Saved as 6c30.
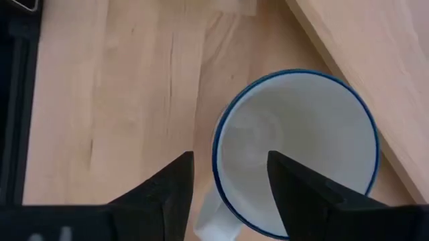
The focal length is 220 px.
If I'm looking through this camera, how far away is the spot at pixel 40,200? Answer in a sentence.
The z-distance from the camera to the spot at pixel 40,200 is 19.8 cm.
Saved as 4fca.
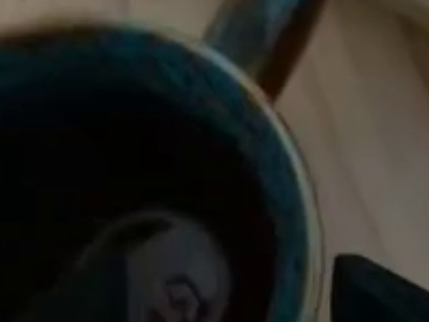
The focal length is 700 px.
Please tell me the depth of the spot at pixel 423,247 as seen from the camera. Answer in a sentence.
From the lens, the spot at pixel 423,247 is about 22.8 cm away.
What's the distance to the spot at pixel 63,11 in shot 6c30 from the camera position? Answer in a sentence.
Relative to the camera, the spot at pixel 63,11 in shot 6c30 sits at a depth of 19.5 cm.
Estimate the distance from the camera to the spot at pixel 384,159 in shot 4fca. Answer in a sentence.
From the lens, the spot at pixel 384,159 in shot 4fca is about 23.9 cm away.
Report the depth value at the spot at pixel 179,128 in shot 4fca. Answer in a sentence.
The distance between the lens and the spot at pixel 179,128 in shot 4fca is 15.8 cm.
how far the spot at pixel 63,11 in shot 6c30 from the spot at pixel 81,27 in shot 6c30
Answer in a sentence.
The spot at pixel 63,11 in shot 6c30 and the spot at pixel 81,27 in shot 6c30 sit about 2.0 cm from each other.
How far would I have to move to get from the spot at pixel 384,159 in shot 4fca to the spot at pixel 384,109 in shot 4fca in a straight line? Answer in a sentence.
The segment joining the spot at pixel 384,159 in shot 4fca and the spot at pixel 384,109 in shot 4fca has a length of 1.8 cm.
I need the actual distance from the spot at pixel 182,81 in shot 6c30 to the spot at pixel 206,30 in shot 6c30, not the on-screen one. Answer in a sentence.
A string stretched from the spot at pixel 182,81 in shot 6c30 to the spot at pixel 206,30 in shot 6c30 would measure 5.3 cm.
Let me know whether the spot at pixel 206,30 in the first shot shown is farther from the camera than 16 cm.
Yes.
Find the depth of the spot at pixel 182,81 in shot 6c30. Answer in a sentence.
Relative to the camera, the spot at pixel 182,81 in shot 6c30 sits at a depth of 20.5 cm.
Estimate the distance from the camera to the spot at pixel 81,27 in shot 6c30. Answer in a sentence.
Relative to the camera, the spot at pixel 81,27 in shot 6c30 sits at a depth of 19.7 cm.
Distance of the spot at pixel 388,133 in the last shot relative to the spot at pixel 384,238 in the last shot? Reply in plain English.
Straight-line distance, the spot at pixel 384,238 in the last shot to the spot at pixel 388,133 in the last shot: 3.7 cm.
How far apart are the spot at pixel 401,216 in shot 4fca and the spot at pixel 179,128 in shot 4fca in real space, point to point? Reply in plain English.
Straight-line distance, the spot at pixel 401,216 in shot 4fca to the spot at pixel 179,128 in shot 4fca: 10.4 cm.
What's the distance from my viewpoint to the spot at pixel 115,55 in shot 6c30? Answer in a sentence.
In camera coordinates, the spot at pixel 115,55 in shot 6c30 has a depth of 20.0 cm.
